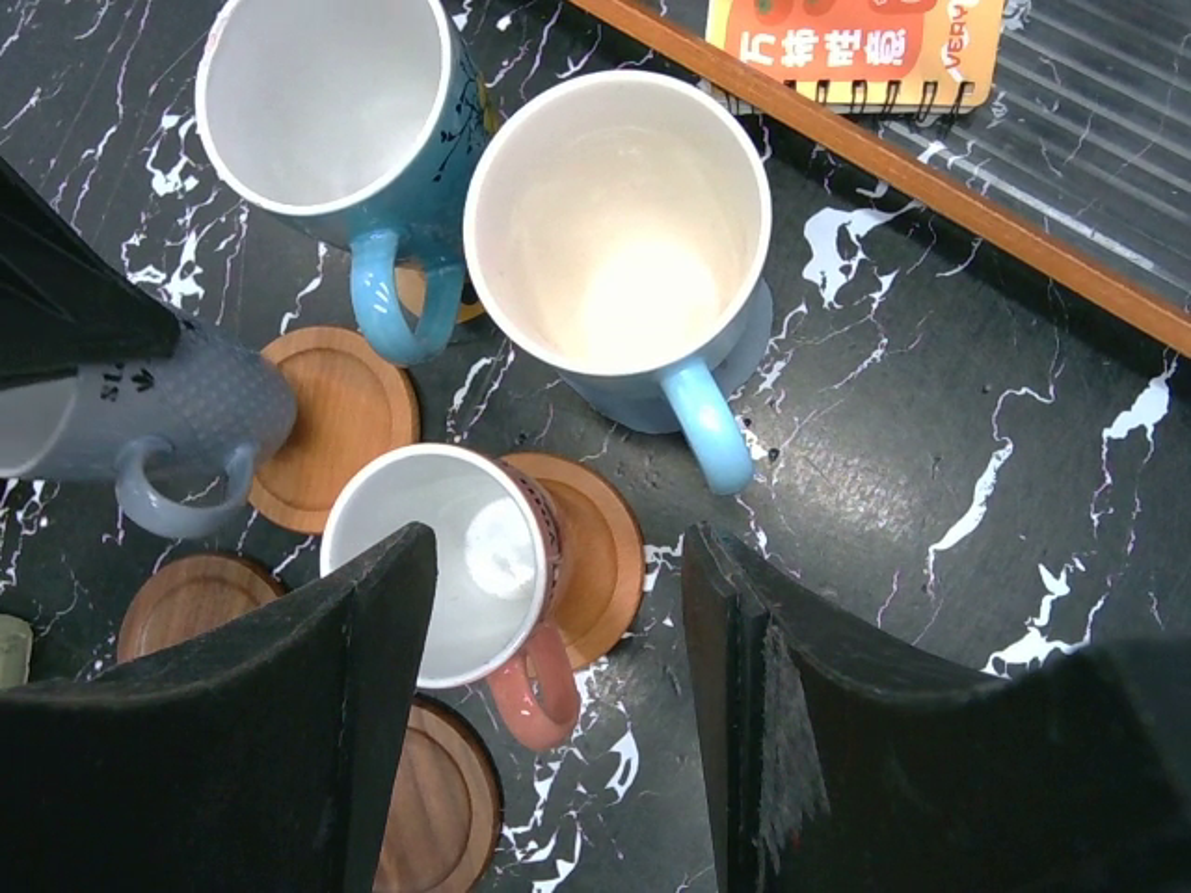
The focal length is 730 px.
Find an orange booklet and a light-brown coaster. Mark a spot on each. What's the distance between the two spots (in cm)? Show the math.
Orange booklet: at (849, 54), depth ≈ 27.3 cm
Light-brown coaster: at (598, 605), depth ≈ 28.5 cm
Offset in the image plane ≈ 22.9 cm
Depth offset = 28.5 - 27.3 = 1.2 cm
Total distance = √(offset in the image plane² + depth offset²) = √(22.9² + 1.2²) = 22.9 cm
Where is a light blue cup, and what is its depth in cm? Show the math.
Position in the image: (618, 218)
Edges: (473, 282), (763, 282)
Span in the image = 763 - 473 = 290 px
Physical span ≈ 7.6 cm
Distance = focal length × physical span / span in the image = 730 × 7.6 / 290 = 19.1 cm
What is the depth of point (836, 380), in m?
0.281
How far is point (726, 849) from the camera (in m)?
0.105
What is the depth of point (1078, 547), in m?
0.262
